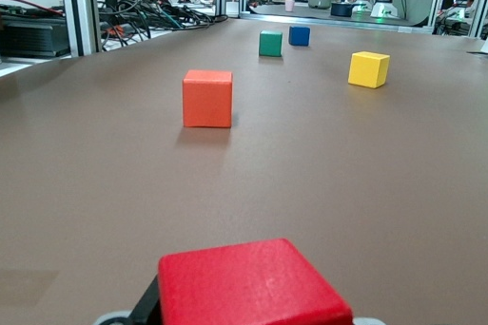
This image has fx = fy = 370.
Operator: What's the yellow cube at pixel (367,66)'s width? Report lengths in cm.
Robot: 6.0 cm
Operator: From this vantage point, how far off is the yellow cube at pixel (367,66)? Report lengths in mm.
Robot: 590 mm
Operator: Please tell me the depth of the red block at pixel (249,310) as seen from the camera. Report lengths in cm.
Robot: 9.8 cm
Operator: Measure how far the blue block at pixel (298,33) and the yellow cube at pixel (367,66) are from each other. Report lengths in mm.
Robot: 478 mm
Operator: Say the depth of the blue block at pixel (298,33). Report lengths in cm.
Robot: 102.3 cm
